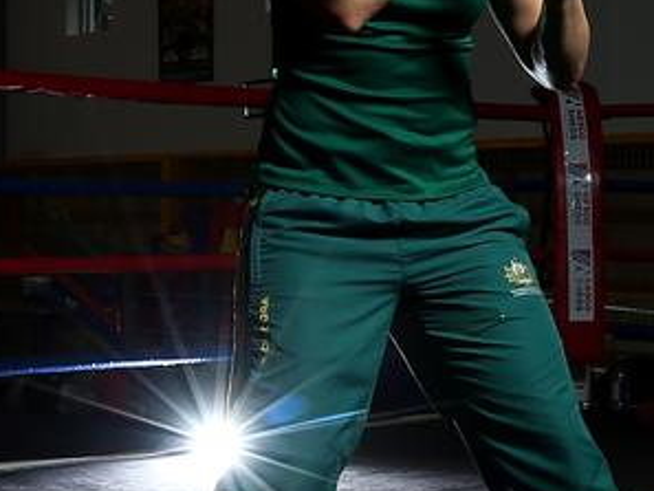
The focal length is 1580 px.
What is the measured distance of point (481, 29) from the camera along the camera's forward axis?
852cm

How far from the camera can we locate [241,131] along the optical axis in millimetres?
9578

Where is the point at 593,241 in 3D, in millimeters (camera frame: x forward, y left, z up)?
(4520, -763, 12)

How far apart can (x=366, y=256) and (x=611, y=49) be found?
6.27 metres

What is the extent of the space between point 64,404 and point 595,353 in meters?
4.07

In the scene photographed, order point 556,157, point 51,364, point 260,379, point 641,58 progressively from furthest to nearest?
point 641,58, point 556,157, point 51,364, point 260,379

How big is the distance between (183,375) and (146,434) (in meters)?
1.87

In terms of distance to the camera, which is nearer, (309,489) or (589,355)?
(309,489)

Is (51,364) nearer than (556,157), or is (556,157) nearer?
(51,364)

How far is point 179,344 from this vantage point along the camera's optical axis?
8.00 metres

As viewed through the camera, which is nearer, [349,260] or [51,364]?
[349,260]

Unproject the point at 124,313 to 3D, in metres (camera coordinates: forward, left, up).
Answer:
(8.34, 1.06, -0.35)

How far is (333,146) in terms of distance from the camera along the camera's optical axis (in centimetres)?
184

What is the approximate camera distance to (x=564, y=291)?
14.6 ft

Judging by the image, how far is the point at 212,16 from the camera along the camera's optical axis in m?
9.84

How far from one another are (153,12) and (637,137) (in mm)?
3889

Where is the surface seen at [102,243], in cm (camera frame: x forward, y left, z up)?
(1053, 148, 2)

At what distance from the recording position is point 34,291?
9.13 m

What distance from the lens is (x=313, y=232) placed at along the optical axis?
183cm

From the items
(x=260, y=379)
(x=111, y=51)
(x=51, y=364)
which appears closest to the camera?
(x=260, y=379)

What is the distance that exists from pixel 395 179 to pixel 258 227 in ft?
0.56

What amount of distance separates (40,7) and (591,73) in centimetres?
473

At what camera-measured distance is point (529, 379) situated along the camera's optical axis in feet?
6.07
